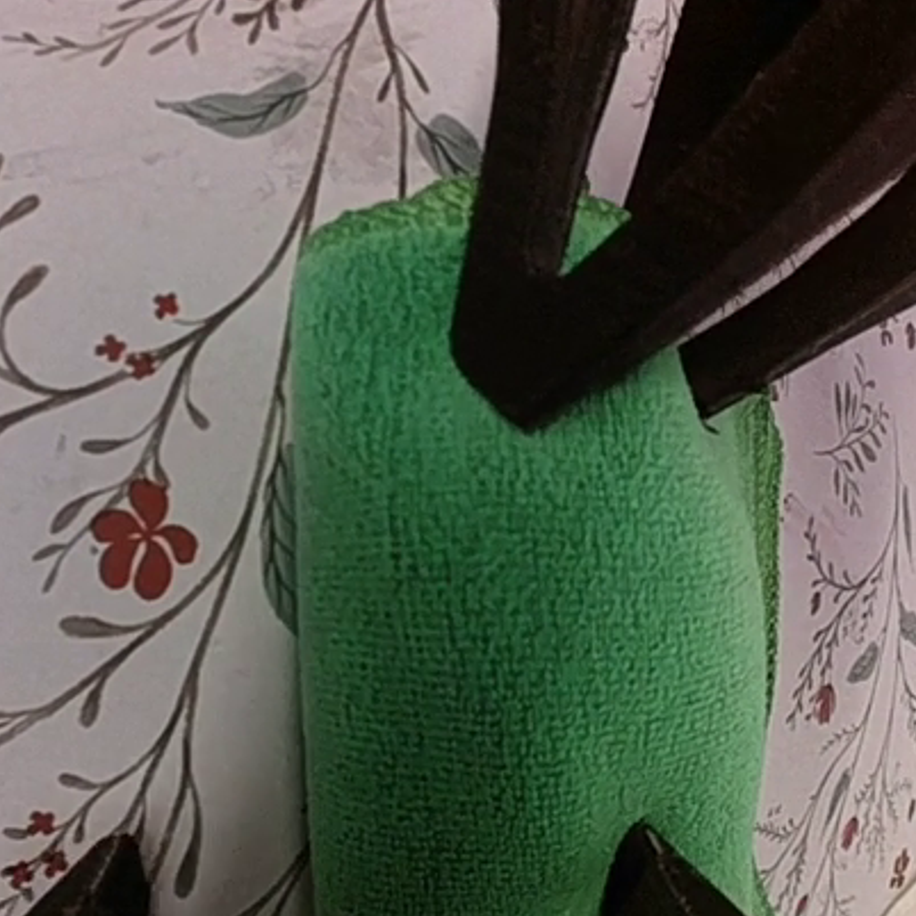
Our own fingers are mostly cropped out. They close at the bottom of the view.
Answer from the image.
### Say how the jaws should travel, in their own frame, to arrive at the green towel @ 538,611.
right 18 millimetres; up 38 millimetres; forward 8 millimetres

